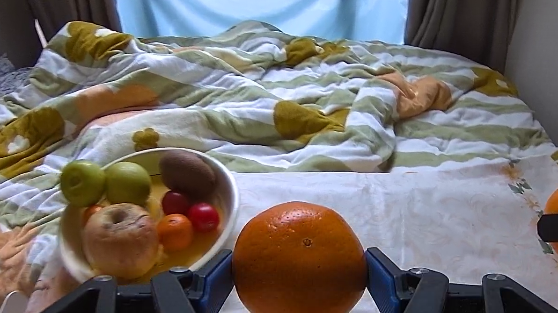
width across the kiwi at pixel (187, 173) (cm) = 4
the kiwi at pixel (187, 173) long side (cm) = 7
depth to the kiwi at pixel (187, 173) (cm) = 34
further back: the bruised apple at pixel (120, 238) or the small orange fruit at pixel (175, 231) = small orange fruit
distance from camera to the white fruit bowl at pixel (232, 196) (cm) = 33
